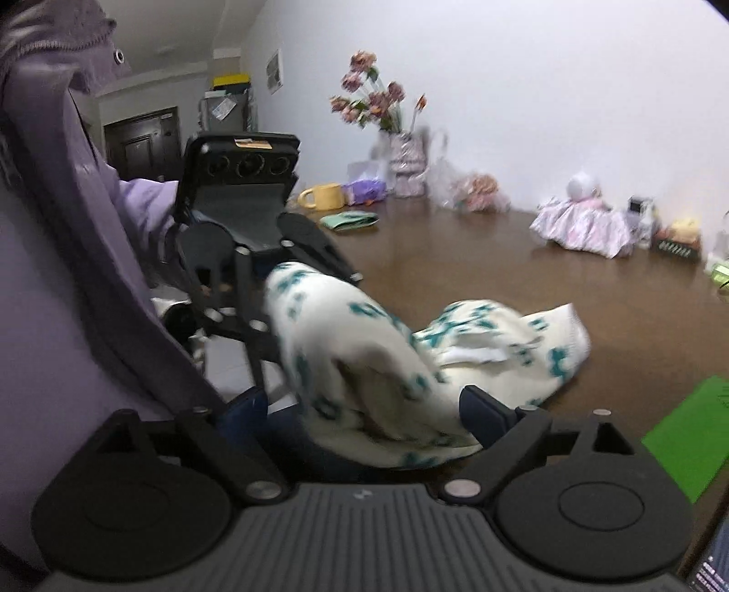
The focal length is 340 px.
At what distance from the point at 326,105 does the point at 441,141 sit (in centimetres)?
95.0

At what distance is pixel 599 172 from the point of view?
2.117ft

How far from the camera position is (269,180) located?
0.25m

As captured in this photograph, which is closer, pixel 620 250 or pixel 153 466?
pixel 153 466

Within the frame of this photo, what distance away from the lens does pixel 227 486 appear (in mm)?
58

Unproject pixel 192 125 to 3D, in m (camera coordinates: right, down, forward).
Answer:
(-2.037, -2.153, 3.178)

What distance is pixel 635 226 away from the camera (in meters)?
0.54

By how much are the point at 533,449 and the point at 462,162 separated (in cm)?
114.8

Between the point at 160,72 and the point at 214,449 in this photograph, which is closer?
the point at 214,449

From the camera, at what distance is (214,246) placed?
216 millimetres

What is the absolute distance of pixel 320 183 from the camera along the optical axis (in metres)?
2.01

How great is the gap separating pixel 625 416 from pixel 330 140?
6.337 feet

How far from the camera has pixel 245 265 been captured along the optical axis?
220 mm

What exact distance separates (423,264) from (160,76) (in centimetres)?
427.8

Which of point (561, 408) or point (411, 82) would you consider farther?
point (411, 82)

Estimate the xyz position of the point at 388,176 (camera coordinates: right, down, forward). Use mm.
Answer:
(90, -532, 1291)

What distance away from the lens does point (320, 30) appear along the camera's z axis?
4.824 ft

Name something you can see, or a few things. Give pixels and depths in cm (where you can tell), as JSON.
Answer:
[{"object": "flower vase", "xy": [405, 155], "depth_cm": 115.0}, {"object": "garment", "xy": [364, 355]}, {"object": "yellow mug", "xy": [325, 196], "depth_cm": 105.7}, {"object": "green mat", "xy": [688, 431]}, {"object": "doll", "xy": [583, 218], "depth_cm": 51.7}]
